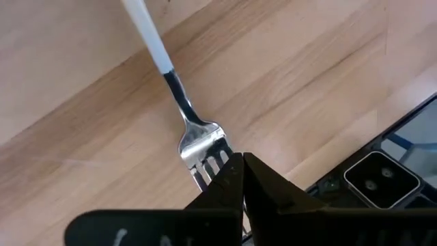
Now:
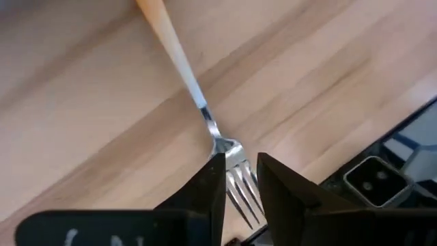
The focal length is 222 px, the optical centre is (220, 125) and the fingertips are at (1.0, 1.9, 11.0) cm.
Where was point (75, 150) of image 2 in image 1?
out of view
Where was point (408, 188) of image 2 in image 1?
[419, 187]
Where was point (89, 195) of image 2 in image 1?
[21, 189]
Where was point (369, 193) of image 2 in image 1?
[371, 193]
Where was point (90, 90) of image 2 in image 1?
out of view
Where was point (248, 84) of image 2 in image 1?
[233, 50]
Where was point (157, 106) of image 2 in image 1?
[106, 72]
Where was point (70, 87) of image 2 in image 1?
out of view
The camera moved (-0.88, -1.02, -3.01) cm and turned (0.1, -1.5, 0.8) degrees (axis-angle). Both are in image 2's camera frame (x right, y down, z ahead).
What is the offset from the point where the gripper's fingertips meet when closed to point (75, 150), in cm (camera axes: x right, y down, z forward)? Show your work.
Same point in image 1: out of view, so can't triangulate
Depth ≈ 11.1 cm
Right of the camera = (x - centre x) × depth / focal length = (75 - 220) × 11.1 / 222 = -7.2 cm
Down from the camera = (y - centre y) × depth / focal length = (150 - 125) × 11.1 / 222 = 1.2 cm
Offset = (right, down, depth) - fingertips = (-7.2, 1.2, 11.1) - (1.0, 1.9, 11.0) = (-8.2, -0.7, 0.1) cm
Between the fingers? no
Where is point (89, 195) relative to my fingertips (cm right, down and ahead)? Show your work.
Same point in image 1: (21, 189)
Lens distortion: small
Without the rotation = (21, 189) rotated by (-0.1, 1.5, -0.8) degrees = (32, 191)
Parallax in x = 32 - 89 = -57 px
Pixels from centre = 32 - 220 = -188 px
Depth = (focal length × move right - pixels from centre × move ahead) / parallax = (222 × (-0.88) - (-188) × (-3.01)) / (-57) = (-195.36 - 565.88) / (-57) = -761.24 / (-57) = 13.4 cm
Right of the camera = (x - centre x) × depth / focal length = (89 - 220) × 13.4 / 222 = -7.9 cm
Down from the camera = (y - centre y) × depth / focal length = (195 - 125) × 13.4 / 222 = 4.2 cm
Offset = (right, down, depth) - fingertips = (-7.9, 4.2, 13.4) - (1.0, 1.9, 11.0) = (-8.9, 2.3, 2.4) cm
Between the fingers? no
